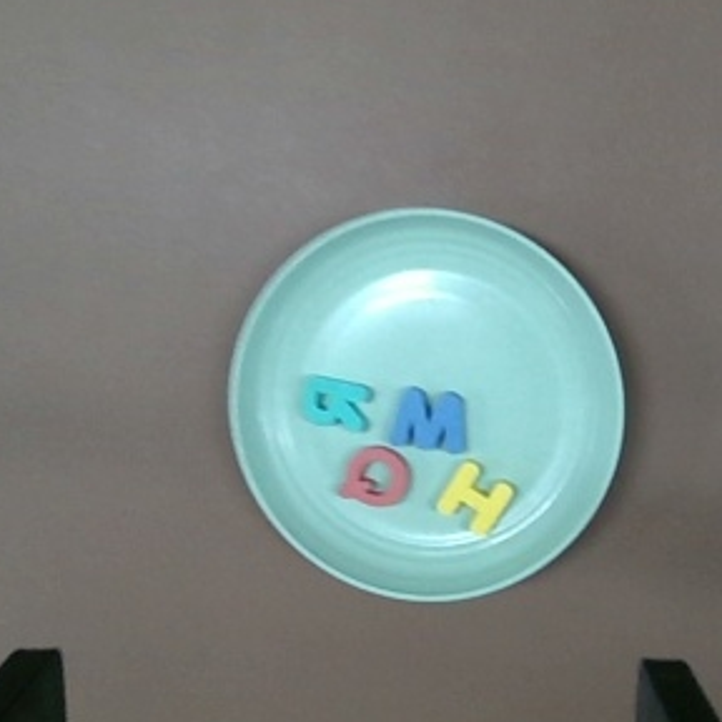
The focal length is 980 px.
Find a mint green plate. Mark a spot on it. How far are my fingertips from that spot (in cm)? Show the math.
Where the fingertips would meet: at (353, 706), depth ≈ 16.4 cm
Mint green plate: at (432, 302), depth ≈ 50.5 cm
Forward = object depth − fingertip depth = 50.5 − 16.4 = 34.1 cm
Right of the fingertips ≈ 2.0 cm
Down from the fingertips ≈ -8.1 cm
Total distance = √(forward² + right² + down²) = √(34.1² + 2.0² + (-8.1)²) = 35.1 cm
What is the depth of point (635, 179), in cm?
49.0
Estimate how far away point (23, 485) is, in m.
0.555
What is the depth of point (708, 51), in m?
0.479
